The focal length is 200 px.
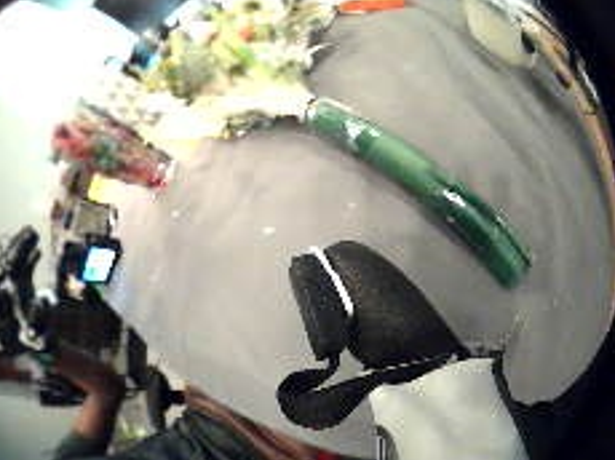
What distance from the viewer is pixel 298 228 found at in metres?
0.183

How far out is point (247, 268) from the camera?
0.640 ft

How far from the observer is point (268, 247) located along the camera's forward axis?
191 millimetres

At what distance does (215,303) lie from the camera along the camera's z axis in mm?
201

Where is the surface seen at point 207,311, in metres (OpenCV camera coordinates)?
(-0.110, 0.093, 0.203)

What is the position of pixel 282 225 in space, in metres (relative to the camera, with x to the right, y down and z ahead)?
(-0.023, -0.004, 0.191)

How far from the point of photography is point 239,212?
0.222m

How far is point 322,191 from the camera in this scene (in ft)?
0.600

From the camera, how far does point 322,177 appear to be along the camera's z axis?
7.36 inches

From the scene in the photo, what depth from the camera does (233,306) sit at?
0.190 metres

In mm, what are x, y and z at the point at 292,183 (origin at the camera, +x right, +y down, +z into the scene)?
(-13, -46, 200)

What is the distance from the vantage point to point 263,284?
0.182 metres

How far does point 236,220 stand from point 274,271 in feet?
0.260
